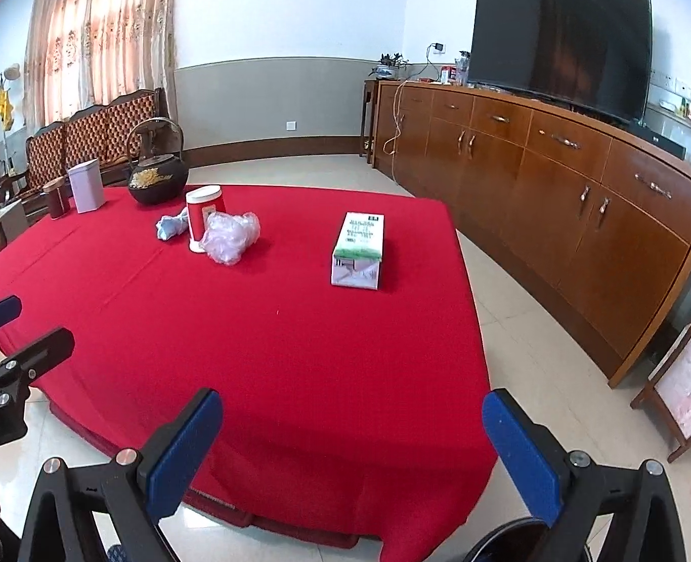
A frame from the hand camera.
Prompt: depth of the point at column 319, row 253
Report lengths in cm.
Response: The camera is separated from the point at column 319, row 253 by 40.7 centimetres.

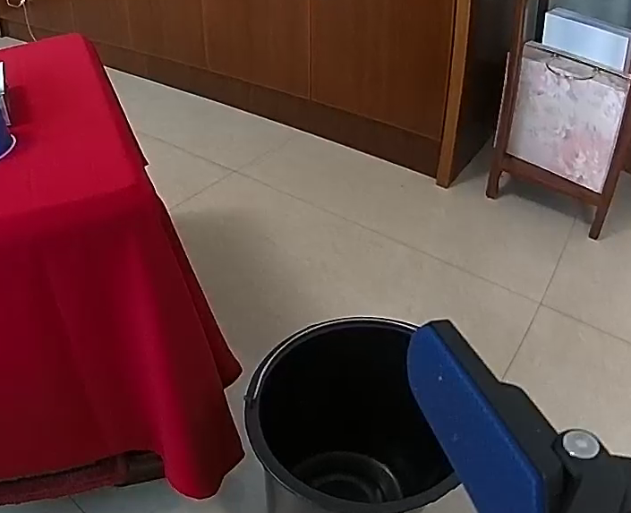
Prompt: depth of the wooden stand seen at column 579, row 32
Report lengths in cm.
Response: The camera is separated from the wooden stand seen at column 579, row 32 by 109.4 centimetres.

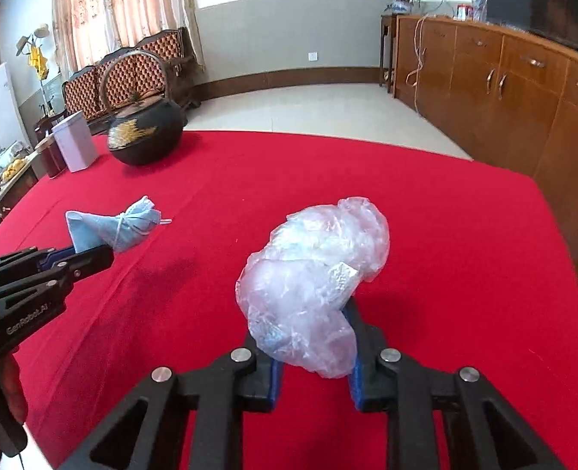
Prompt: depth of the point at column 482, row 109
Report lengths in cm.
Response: The camera is separated from the point at column 482, row 109 by 92.1 centimetres.

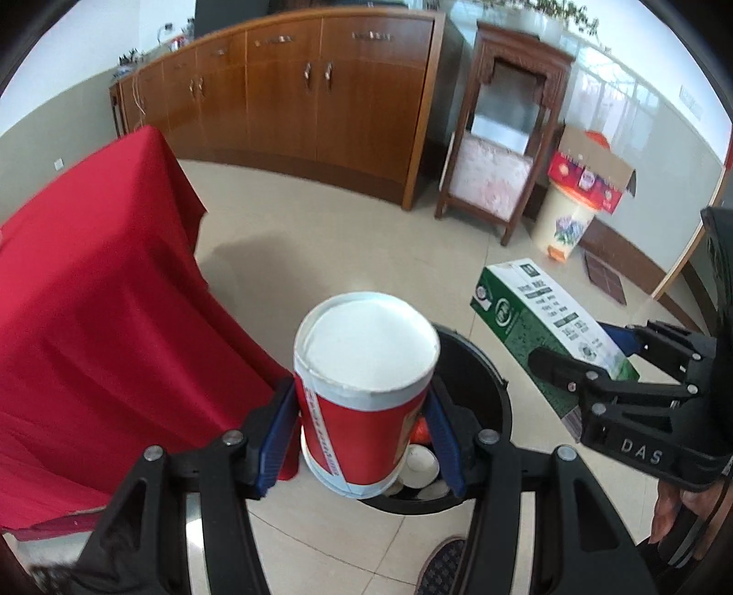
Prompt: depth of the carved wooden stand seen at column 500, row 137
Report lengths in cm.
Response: The camera is separated from the carved wooden stand seen at column 500, row 137 by 78.8 centimetres.

